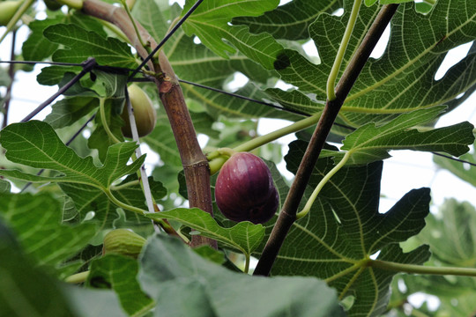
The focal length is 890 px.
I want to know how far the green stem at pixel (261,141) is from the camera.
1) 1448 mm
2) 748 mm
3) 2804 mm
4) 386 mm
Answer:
2
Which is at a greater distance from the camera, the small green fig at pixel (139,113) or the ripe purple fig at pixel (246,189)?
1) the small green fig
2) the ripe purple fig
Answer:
1
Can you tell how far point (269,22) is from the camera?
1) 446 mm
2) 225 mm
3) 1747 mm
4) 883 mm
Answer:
4
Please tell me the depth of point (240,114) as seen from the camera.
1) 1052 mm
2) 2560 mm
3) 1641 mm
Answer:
1
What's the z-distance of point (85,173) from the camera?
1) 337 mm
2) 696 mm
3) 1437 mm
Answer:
2
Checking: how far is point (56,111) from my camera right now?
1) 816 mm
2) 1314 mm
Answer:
1
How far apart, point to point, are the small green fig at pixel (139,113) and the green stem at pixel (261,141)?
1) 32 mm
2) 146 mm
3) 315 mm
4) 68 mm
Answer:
2
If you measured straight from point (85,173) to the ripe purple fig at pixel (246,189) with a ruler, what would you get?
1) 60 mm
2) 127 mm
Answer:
2
